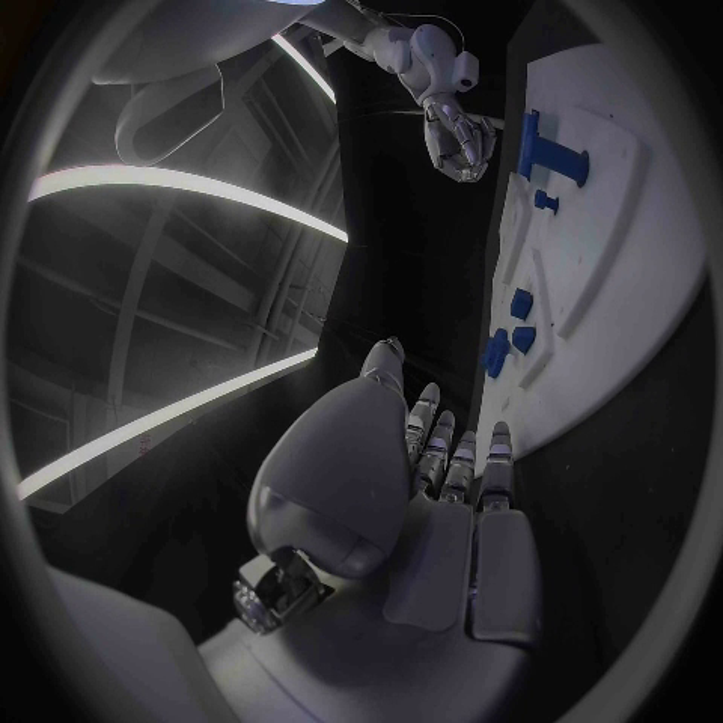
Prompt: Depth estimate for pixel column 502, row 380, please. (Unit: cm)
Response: Around 20.2 cm.

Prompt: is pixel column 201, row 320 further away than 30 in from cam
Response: Yes

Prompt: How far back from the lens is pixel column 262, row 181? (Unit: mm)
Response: Looks like 1717 mm.

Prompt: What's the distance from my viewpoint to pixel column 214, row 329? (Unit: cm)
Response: Its depth is about 181.4 cm.

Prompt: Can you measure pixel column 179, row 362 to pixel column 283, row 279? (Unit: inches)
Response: I get 54.5 in.

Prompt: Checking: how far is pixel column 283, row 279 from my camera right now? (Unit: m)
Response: The depth is 2.226 m.

